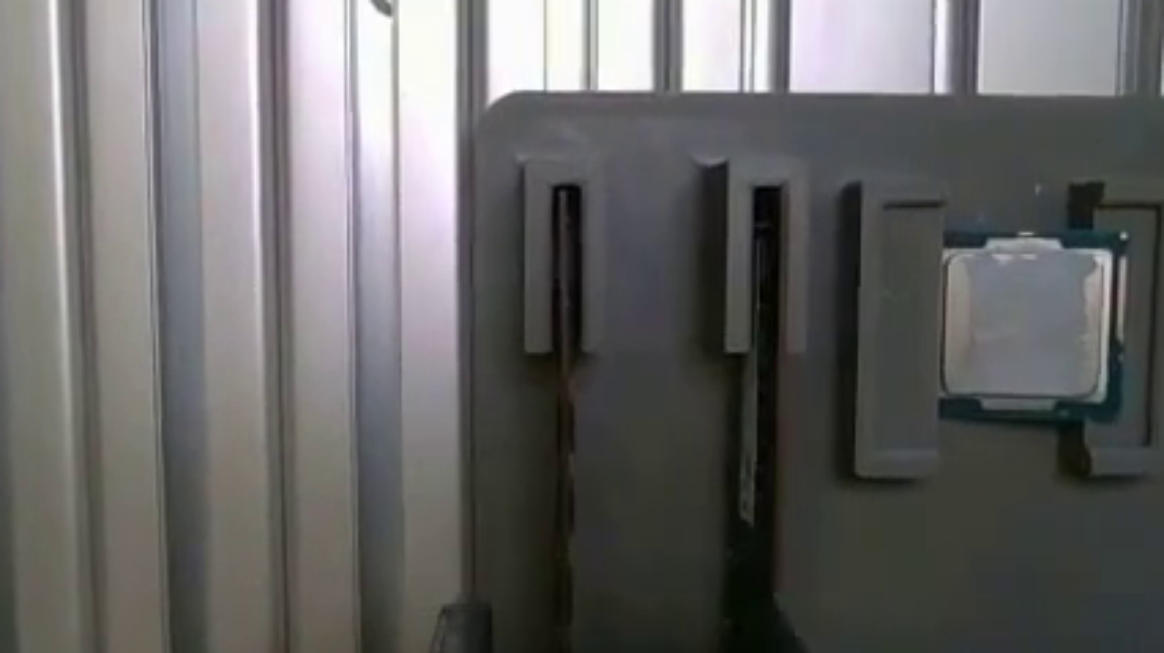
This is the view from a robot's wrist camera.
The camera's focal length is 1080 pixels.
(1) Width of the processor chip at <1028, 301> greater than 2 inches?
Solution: No
